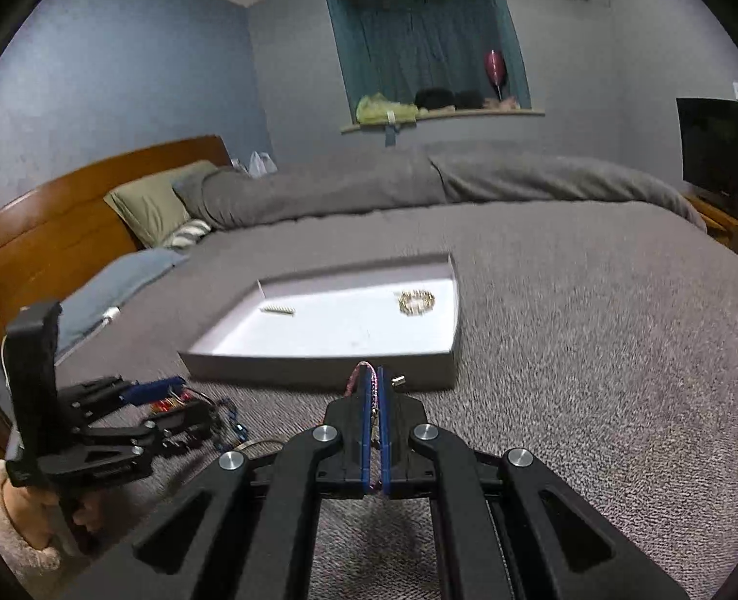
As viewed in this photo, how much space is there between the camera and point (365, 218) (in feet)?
2.510

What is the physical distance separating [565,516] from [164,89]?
2.212 meters

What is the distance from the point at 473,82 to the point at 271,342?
2.946 metres

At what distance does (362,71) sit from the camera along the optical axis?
6.696 feet

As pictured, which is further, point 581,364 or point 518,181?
point 518,181

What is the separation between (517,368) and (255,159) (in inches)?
91.73

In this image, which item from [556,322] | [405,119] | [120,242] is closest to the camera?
[556,322]

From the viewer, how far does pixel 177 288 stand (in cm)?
61.4

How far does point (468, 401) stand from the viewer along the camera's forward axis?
0.194 m

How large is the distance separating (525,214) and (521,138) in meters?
1.828

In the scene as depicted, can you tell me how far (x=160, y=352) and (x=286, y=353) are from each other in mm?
234

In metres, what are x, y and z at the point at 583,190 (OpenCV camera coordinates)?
(0.546, -0.281, 0.580)

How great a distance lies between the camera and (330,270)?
0.404 meters

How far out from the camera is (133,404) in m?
0.180

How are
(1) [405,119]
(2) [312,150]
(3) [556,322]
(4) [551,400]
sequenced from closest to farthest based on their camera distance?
1. (4) [551,400]
2. (3) [556,322]
3. (1) [405,119]
4. (2) [312,150]

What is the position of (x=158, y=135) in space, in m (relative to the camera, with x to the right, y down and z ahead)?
(-1.227, -0.964, 1.218)

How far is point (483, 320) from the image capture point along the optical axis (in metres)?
0.277

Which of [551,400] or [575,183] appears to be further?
[575,183]

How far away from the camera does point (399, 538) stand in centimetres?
11.8

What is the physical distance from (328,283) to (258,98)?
2.536 metres

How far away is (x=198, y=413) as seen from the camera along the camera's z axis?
18.1 cm

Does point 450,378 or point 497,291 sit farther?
point 497,291

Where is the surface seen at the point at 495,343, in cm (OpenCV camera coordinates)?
(11.1, 3.8, 24.4)
